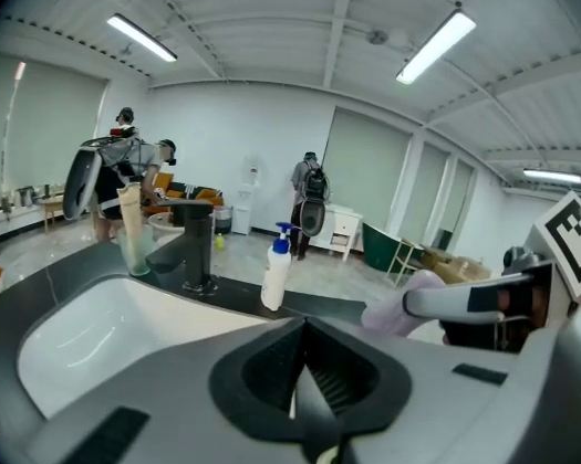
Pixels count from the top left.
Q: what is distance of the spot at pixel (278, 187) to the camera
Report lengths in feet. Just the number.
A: 8.9
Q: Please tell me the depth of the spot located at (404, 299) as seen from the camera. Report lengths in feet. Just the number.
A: 0.4
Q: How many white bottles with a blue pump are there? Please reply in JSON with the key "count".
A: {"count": 1}
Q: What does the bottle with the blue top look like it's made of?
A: It looks like it's made of plastic.
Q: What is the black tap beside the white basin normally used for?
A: It is normally used to run water into the basin for washing.
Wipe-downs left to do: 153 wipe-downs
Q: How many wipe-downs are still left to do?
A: 153 wipe-downs
